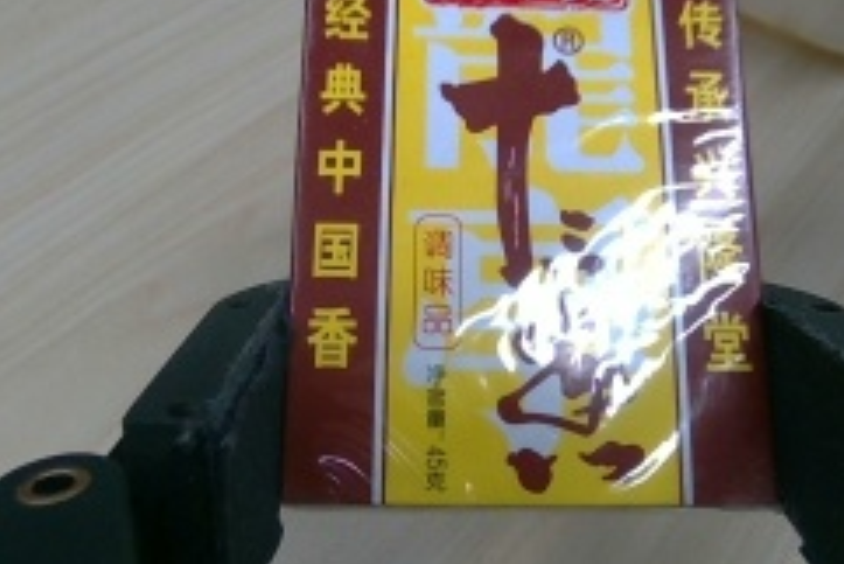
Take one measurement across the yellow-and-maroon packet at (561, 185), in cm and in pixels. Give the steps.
Physical size ≈ 5.3 cm
Endpoints: (299, 185), (747, 185)
Apparent size = 747 − 299 = 448 px
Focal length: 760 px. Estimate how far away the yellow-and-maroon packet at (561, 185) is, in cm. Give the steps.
Depth = focal length × physical size ÷ apparent size = 760 × 5.3 ÷ 448 = 9.0 cm
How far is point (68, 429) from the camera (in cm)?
19.6
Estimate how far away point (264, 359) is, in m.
0.075
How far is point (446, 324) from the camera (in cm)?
8.3
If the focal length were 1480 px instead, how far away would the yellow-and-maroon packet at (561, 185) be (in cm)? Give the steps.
Depth = focal length × physical size ÷ apparent size = 1480 × 5.3 ÷ 448 = 17.5 cm
